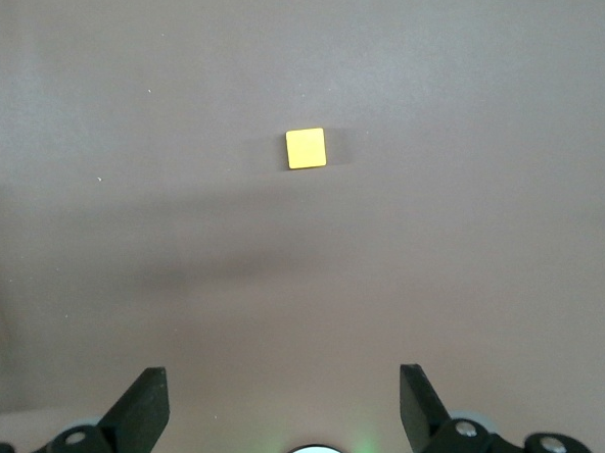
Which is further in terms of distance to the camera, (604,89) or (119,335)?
(119,335)

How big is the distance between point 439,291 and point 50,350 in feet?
2.116

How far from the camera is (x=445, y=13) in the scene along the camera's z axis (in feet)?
1.715

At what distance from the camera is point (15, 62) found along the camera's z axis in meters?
0.552

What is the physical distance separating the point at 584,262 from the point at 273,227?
485 millimetres

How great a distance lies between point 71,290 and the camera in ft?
2.071

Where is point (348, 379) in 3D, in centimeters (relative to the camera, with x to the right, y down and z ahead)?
(7.8, 25.6, 65.8)

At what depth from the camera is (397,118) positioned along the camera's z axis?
0.557m

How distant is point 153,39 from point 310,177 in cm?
28.5

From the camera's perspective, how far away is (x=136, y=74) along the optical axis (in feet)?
1.810

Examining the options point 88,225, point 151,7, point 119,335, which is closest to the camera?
point 151,7

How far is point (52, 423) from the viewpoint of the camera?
2.271 ft

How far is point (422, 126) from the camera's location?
559 millimetres

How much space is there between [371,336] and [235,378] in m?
0.238

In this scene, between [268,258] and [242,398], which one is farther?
[242,398]

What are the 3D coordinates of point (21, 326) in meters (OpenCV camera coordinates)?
(-0.458, 0.165, 0.649)

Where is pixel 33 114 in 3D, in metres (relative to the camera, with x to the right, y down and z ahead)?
(-0.385, -0.160, 0.568)

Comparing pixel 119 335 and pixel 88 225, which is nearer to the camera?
pixel 88 225

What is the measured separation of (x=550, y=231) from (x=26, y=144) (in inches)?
31.11

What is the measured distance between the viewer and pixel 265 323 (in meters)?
0.638

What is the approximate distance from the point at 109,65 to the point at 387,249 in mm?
477

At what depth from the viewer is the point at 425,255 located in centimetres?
60.5

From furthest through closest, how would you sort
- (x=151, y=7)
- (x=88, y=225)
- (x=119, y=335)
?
(x=119, y=335) → (x=88, y=225) → (x=151, y=7)
